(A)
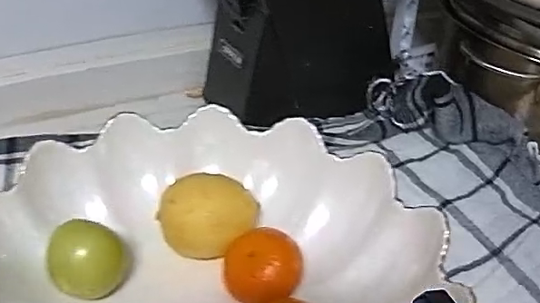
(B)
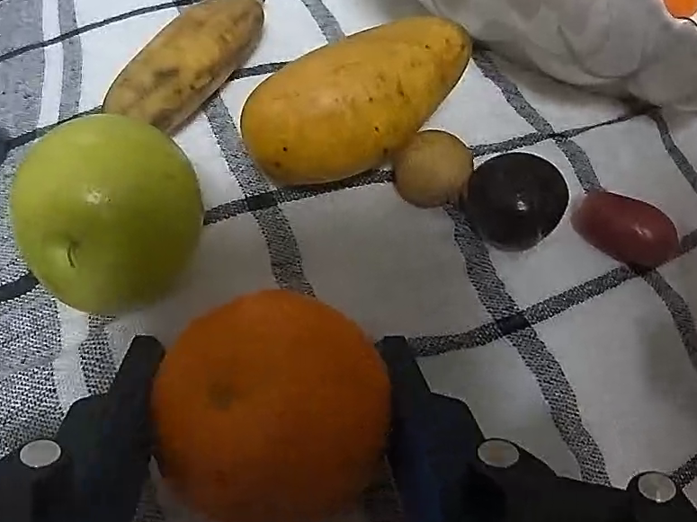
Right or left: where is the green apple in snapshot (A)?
Left.
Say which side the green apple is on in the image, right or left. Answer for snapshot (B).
Left.
